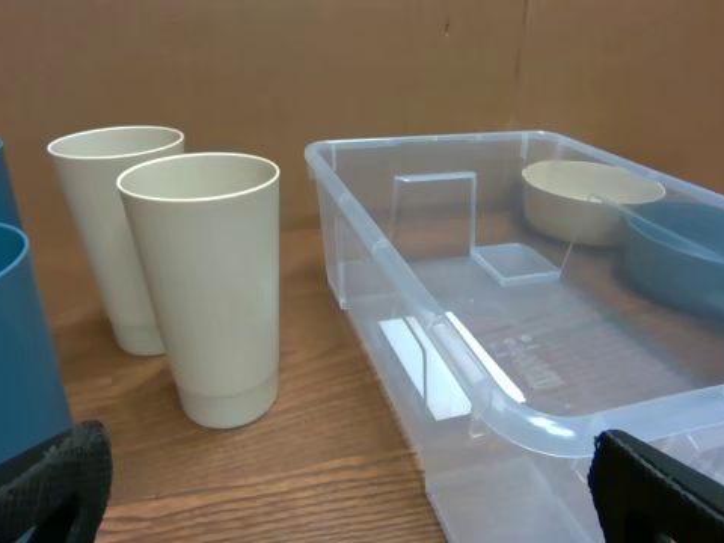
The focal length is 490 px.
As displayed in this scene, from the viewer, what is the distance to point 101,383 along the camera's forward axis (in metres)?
0.366

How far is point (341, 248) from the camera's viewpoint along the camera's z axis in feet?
1.319

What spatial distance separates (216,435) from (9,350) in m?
0.171

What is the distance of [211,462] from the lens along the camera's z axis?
1.003ft

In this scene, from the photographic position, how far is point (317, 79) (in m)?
0.554

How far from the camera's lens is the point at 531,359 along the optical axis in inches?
15.69

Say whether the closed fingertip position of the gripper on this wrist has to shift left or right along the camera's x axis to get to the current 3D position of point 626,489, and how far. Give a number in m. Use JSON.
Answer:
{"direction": "right", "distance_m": 0.048}

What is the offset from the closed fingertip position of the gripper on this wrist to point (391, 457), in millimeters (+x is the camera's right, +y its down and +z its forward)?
(21, 85, 218)

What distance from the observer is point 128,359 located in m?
0.392

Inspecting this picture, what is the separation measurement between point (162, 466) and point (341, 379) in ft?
0.455

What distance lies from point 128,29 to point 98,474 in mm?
518

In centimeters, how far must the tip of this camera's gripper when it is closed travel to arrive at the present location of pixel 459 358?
11.0

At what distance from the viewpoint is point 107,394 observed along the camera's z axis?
1.170ft

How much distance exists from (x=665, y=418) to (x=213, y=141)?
516 mm

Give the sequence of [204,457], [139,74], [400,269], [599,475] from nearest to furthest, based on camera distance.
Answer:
[599,475]
[400,269]
[204,457]
[139,74]

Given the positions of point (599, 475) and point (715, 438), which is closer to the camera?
point (599, 475)

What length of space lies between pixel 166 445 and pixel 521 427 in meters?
0.244

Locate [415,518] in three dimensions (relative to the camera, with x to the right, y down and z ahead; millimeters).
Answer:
(30, 140, 276)

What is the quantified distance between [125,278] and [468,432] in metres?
0.267

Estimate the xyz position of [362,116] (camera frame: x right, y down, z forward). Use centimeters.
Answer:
(0.1, -18.5, 58.8)

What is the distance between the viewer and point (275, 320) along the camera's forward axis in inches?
12.45

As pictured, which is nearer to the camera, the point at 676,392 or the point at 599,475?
the point at 599,475

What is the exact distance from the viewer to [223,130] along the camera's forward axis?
21.85 inches

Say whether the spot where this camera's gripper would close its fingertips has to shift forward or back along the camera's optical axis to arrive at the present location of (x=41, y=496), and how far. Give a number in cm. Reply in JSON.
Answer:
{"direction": "back", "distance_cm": 2.2}

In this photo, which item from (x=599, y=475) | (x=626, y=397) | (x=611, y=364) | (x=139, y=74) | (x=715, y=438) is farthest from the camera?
(x=139, y=74)

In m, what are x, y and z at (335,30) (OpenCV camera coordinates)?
(-0.029, -0.263, 0.535)

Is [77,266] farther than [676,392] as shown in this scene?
Yes
